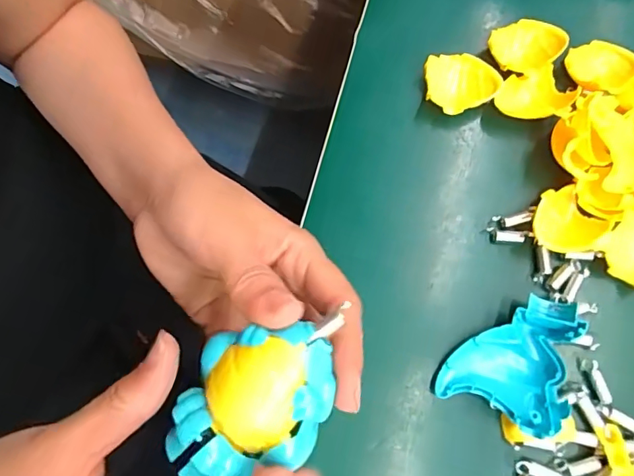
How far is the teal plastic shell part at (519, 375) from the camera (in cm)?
24.2
